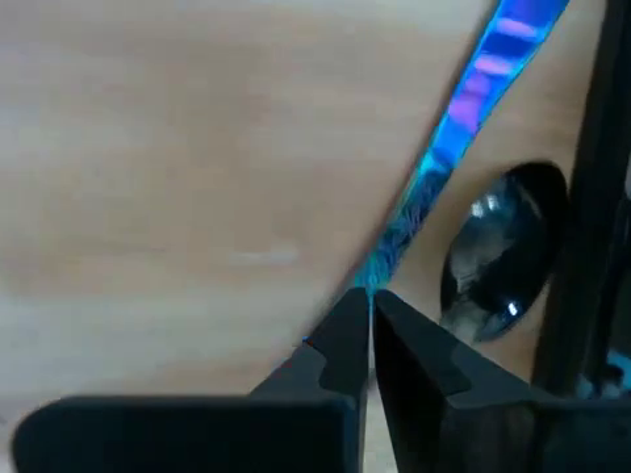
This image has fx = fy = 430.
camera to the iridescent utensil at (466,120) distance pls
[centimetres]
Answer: 12.6 cm
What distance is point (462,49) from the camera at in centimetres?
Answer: 12.3 cm
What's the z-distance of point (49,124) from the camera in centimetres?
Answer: 10.6 cm
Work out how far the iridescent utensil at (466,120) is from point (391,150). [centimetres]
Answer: 2.4 cm
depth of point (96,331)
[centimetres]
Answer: 12.2 cm
